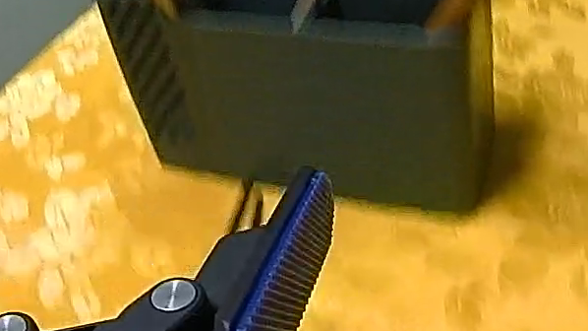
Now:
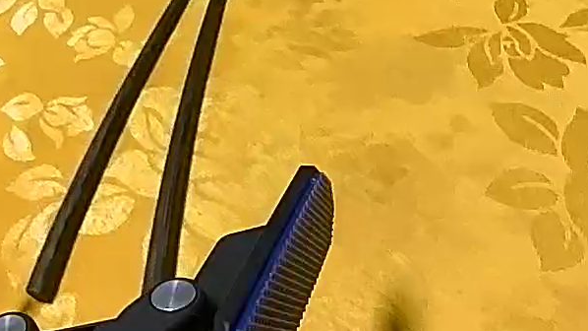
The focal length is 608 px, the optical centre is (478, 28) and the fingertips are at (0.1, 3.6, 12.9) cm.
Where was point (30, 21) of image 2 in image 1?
[57, 294]
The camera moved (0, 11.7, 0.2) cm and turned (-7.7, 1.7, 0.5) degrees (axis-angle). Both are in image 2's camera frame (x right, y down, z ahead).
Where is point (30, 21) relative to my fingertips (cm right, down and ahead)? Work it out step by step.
Match in image 1: (57, 294)
Lens distortion: too large to triangulate
Depth by eye ≈ 25.4 cm
Right of the camera ≈ -23.4 cm
Down from the camera ≈ -0.4 cm
From the fingertips = (right, down, depth) − fingertips = (-23.4, -0.4, 25.4) − (0.1, 3.6, 12.9) = (-23.5, -4.0, 12.5) cm
Between the fingers? no
